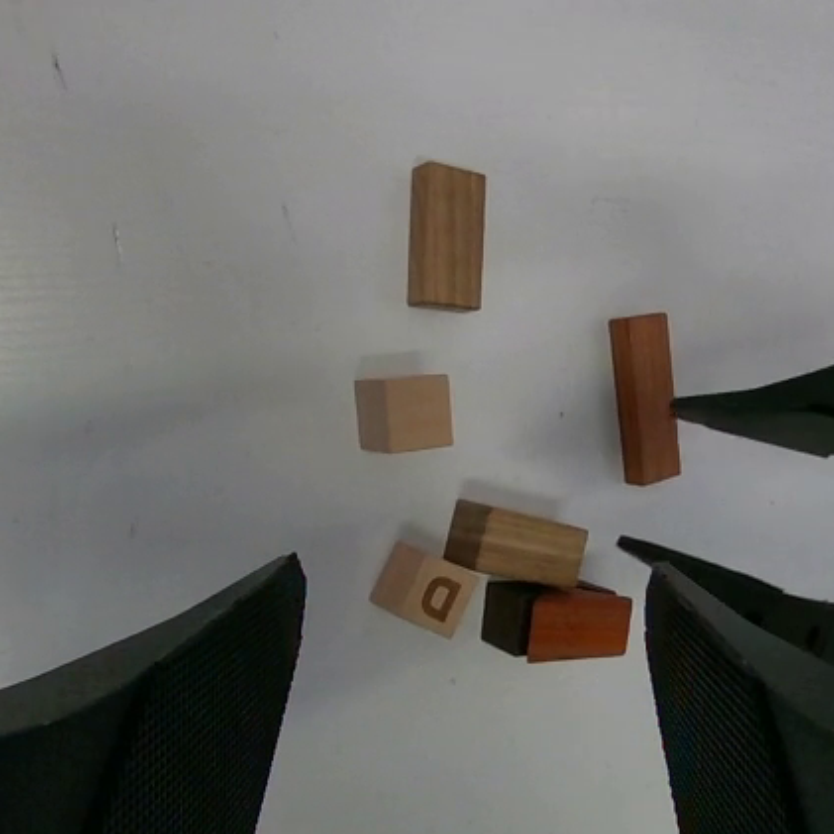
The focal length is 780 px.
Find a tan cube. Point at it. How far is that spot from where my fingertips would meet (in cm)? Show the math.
Where the fingertips would meet: pixel (469, 572), depth ~ 14.9 cm
Tan cube: pixel (405, 411), depth ~ 31.4 cm
Ahead = object depth - fingertip depth = 31.4 - 14.9 = 16.5 cm
Right of the fingertips ~ -3.2 cm
Down from the fingertips ~ -4.6 cm
Distance = sqrt(ahead**2 + right**2 + down**2) = sqrt(16.5**2 + (-3.2)**2 + (-4.6)**2) = 17.4 cm
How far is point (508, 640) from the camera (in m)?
0.363
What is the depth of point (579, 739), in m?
0.426
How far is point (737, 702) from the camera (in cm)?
8.9
